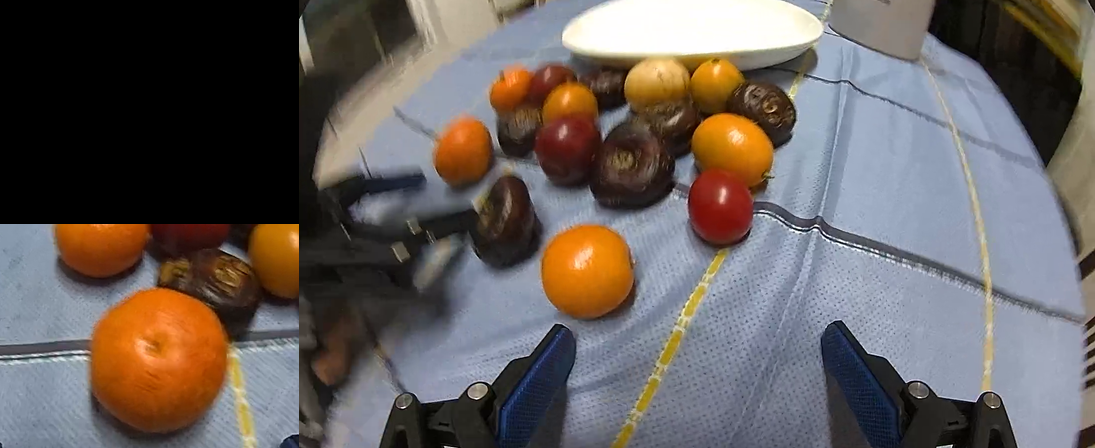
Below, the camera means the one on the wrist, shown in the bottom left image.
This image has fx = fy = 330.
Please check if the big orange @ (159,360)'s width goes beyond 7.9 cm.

no

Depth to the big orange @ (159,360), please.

I'd estimate 3.7 in.

